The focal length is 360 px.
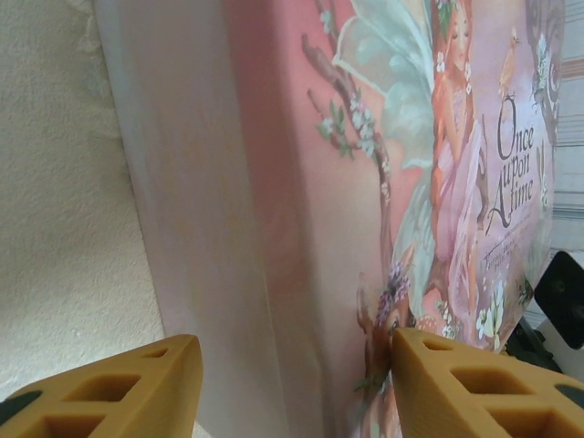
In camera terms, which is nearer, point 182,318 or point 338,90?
point 338,90

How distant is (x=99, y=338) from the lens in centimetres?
12.3

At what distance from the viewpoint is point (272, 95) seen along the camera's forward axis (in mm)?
62

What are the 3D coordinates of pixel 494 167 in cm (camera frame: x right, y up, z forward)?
(8.3, 2.0, 14.2)

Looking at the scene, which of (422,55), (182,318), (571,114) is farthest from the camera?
(571,114)

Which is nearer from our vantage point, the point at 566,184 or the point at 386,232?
the point at 386,232

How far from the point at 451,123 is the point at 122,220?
114 mm

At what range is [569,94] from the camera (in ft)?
1.83

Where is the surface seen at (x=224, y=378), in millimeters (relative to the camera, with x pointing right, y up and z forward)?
(-19, -47, 103)

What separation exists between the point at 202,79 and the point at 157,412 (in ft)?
0.22

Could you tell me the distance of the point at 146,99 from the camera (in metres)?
0.10

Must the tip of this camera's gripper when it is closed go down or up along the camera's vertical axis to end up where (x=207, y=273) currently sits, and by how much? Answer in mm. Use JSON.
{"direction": "up", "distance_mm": 19}

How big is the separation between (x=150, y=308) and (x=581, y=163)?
674 mm

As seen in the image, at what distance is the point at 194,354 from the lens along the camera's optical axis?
0.09 m

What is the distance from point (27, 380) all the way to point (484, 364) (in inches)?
5.06

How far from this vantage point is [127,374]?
7.1 cm

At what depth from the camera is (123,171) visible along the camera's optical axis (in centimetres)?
12.4

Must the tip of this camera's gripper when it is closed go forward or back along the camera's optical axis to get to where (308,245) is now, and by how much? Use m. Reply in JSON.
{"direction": "back", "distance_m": 0.026}

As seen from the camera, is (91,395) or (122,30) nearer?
(91,395)

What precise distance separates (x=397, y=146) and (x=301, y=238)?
0.121 feet

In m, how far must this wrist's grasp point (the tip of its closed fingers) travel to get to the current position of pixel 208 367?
0.03

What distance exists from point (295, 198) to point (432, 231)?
5.7cm

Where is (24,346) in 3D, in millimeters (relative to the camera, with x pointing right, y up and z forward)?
(-81, -40, 108)

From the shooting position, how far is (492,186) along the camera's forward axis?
0.14m

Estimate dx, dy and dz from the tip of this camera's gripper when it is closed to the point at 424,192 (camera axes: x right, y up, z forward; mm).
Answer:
(37, 41, 5)

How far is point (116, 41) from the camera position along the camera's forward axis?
4.07 inches

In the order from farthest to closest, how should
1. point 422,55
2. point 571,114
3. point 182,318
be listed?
1. point 571,114
2. point 182,318
3. point 422,55
